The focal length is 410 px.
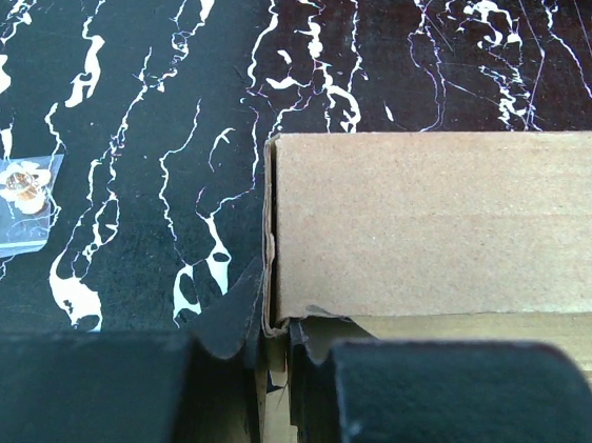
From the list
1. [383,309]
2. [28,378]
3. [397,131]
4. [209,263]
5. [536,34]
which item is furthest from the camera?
[536,34]

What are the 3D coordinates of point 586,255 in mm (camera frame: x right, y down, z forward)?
(64, 7, 92)

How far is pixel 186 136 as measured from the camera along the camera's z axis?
0.21 metres

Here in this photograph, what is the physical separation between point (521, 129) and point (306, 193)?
18.5 cm

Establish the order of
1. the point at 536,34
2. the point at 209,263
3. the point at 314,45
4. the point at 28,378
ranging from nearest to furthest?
the point at 28,378, the point at 209,263, the point at 314,45, the point at 536,34

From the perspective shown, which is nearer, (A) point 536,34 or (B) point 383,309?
(B) point 383,309

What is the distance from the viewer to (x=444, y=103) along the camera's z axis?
23.2cm

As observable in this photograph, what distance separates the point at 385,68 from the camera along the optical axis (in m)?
0.24

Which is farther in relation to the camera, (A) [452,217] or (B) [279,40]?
(B) [279,40]

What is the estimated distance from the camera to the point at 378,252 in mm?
92

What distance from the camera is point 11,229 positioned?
17.9cm

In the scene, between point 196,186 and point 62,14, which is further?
point 62,14

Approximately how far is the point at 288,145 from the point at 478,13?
0.23m

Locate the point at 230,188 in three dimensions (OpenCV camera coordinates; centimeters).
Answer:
(-3.2, -1.6, 19.9)

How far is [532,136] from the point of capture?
106 mm

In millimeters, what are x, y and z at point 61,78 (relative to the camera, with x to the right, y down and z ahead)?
(-128, -78, 217)

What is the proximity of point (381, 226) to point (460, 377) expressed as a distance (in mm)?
63

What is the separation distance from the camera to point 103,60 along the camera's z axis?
0.22m

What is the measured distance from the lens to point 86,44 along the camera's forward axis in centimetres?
22.8

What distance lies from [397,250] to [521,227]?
0.03m

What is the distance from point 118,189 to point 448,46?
209mm

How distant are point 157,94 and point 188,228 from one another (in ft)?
0.27

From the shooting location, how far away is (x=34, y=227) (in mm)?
181
